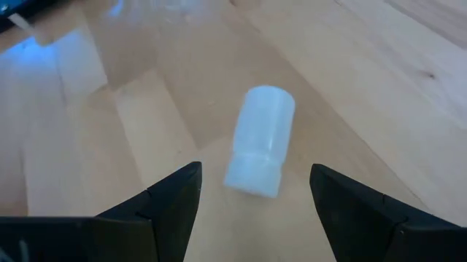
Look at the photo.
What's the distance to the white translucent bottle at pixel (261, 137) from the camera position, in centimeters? ~14cm.
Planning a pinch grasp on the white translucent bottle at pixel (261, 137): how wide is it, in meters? ~0.03m.
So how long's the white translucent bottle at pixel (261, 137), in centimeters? ~6cm.
